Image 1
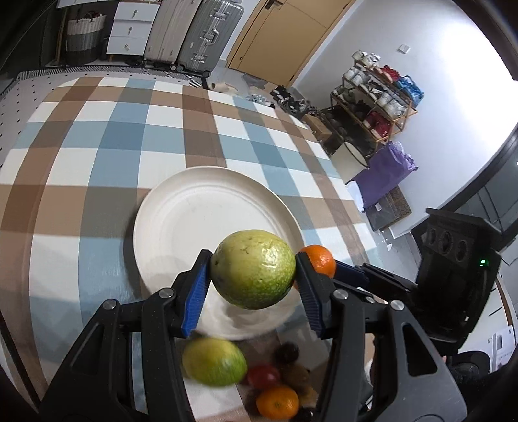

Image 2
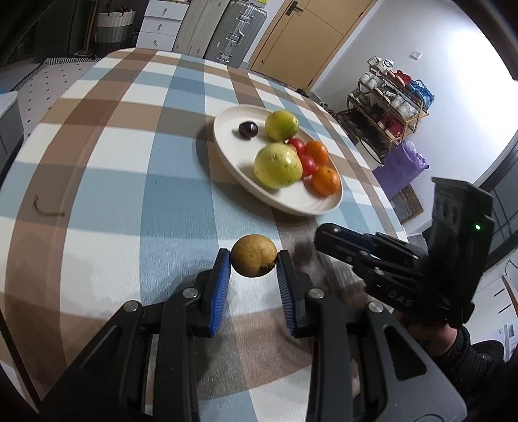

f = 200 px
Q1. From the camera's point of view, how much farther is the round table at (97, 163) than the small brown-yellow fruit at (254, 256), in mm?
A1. ~33 millimeters.

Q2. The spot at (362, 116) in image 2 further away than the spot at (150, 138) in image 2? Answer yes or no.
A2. Yes.

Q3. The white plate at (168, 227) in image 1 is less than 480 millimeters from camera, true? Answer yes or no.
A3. Yes.

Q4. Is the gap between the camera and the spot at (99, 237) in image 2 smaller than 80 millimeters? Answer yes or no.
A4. No.

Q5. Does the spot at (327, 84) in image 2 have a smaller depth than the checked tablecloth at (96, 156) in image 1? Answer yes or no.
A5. No.

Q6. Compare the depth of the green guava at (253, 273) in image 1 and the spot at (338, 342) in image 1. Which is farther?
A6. The green guava at (253, 273) in image 1.

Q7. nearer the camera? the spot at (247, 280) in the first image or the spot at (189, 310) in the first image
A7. The spot at (189, 310) in the first image.

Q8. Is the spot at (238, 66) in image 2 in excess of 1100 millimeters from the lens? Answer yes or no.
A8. Yes.

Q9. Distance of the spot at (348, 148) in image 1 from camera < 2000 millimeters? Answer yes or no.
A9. Yes.

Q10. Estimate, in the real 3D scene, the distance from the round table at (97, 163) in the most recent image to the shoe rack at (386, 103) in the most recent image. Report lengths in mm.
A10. ~1828 millimeters.

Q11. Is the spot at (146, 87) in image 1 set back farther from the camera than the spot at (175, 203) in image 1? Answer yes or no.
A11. Yes.

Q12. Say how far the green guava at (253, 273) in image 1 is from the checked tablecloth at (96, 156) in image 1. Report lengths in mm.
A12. ~246 millimeters.

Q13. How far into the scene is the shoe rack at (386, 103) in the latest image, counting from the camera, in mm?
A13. ~1224 millimeters.

